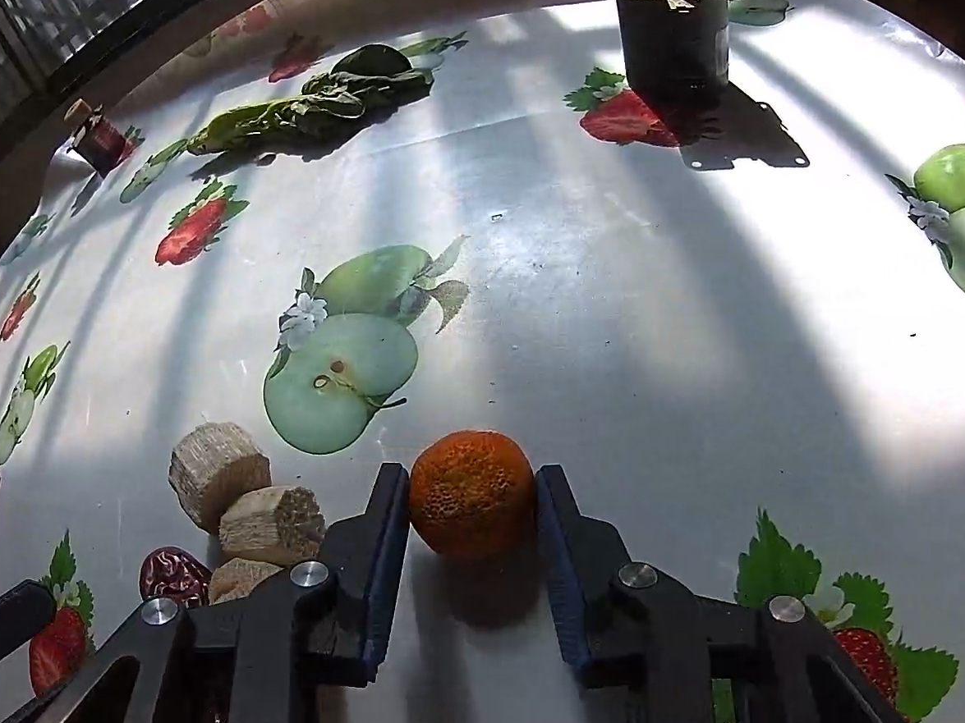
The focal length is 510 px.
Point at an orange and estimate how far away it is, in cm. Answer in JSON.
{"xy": [471, 485], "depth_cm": 10.8}
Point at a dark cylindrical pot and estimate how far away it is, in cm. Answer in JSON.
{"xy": [677, 48], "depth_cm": 19.3}
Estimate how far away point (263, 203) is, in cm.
26.3
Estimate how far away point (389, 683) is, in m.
0.11
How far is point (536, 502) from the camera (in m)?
0.11
